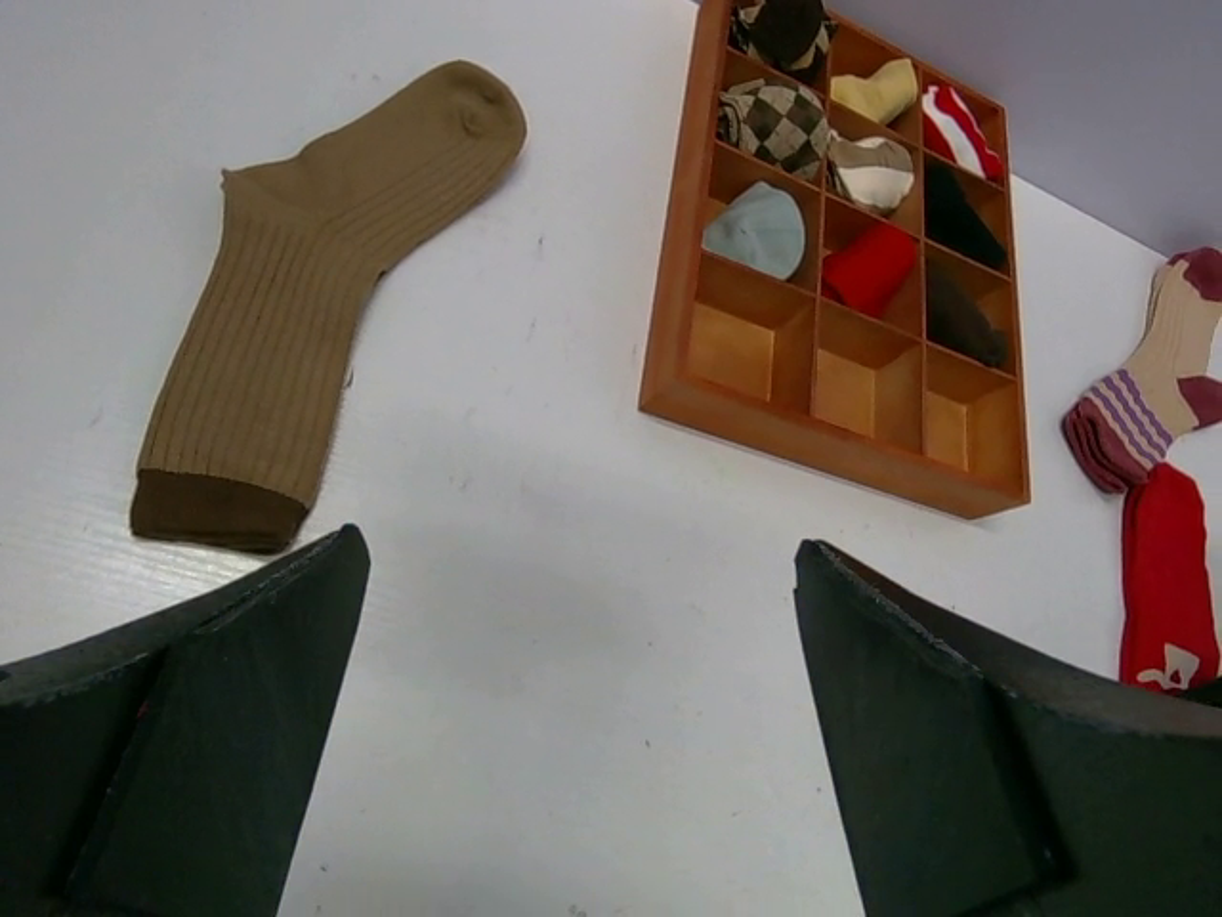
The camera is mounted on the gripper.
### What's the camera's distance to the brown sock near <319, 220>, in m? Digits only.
0.39

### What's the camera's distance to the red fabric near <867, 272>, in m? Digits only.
0.48

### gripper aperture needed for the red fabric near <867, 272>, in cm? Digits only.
5

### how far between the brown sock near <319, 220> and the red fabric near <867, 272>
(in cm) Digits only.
33

